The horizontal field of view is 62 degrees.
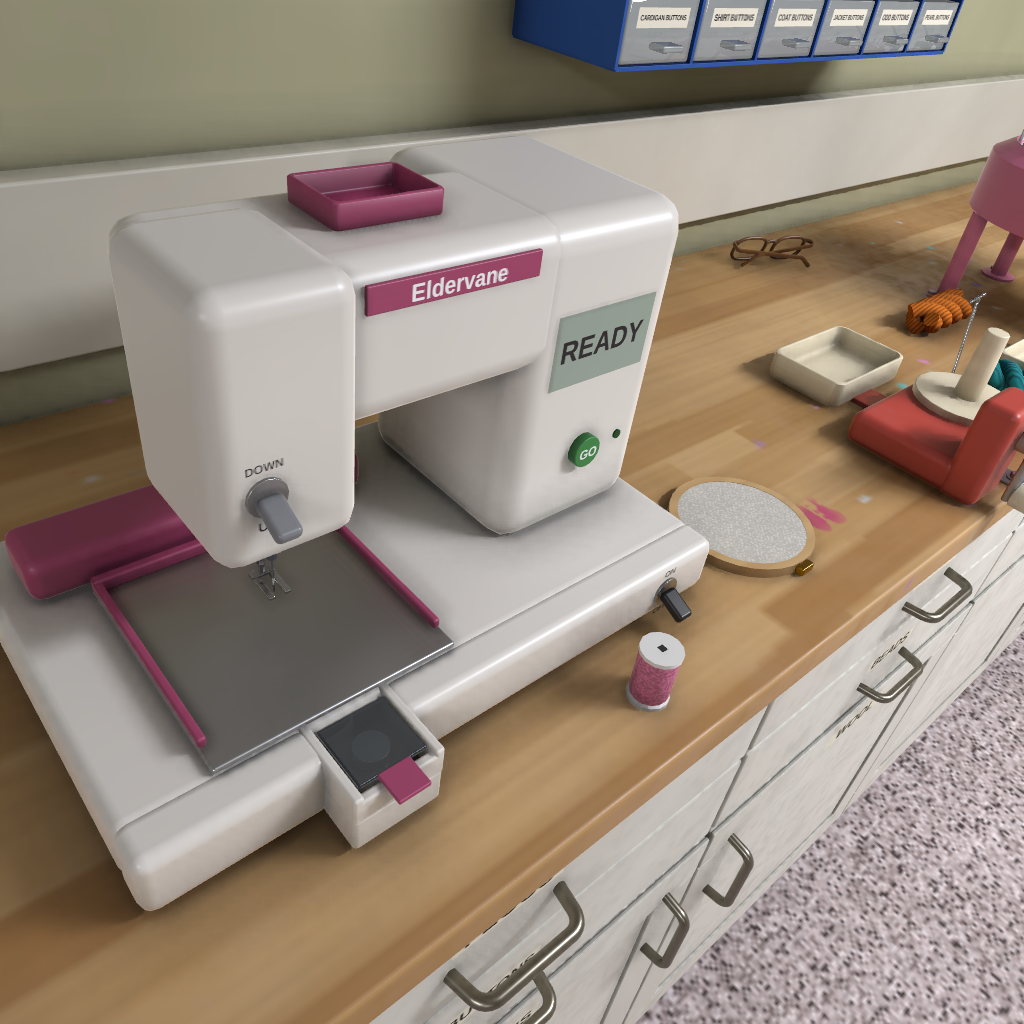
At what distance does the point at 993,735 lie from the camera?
1.69 metres

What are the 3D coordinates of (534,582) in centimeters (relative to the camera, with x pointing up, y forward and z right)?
(-4.6, 55.5, 1.5)

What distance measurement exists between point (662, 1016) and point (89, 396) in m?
1.10

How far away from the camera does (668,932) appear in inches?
35.69

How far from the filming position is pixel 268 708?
1.465 ft

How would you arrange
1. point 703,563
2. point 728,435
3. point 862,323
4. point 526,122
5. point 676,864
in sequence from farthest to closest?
point 862,323
point 526,122
point 728,435
point 676,864
point 703,563

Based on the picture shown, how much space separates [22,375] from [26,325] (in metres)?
0.06

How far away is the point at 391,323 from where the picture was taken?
0.41 m

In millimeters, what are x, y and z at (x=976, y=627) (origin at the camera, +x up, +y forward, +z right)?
(-175, 1287, 703)

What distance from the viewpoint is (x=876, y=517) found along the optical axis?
2.458 feet

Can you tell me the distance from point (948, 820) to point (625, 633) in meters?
1.24

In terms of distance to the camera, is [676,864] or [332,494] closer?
[332,494]

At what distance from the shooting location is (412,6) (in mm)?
747

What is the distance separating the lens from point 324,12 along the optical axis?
2.294 ft

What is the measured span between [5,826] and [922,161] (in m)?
1.63

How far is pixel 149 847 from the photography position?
1.264 ft

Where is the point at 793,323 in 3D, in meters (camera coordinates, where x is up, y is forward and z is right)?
(0.235, 1.062, 0.351)

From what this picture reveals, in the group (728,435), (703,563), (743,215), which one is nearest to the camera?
(703,563)

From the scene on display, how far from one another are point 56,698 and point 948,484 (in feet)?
2.40

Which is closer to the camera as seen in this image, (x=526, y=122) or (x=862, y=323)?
(x=526, y=122)

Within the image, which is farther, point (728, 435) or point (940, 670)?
point (940, 670)

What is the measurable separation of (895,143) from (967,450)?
2.828ft

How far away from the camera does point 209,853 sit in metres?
0.41
